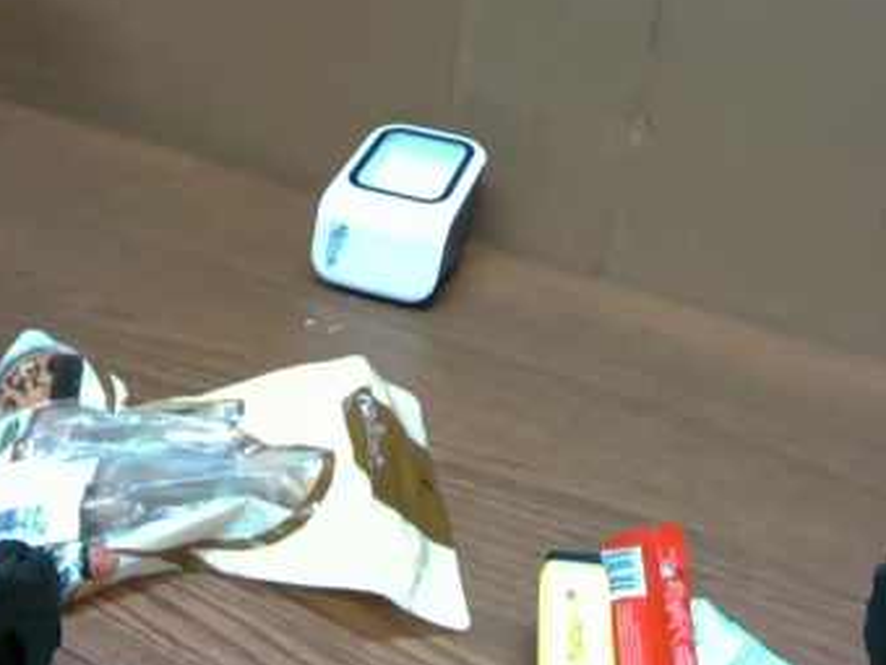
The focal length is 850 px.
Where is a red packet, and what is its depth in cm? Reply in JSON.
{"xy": [644, 554], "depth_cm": 32.7}
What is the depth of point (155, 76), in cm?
79.3
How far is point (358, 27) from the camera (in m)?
0.681
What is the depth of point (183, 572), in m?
0.333
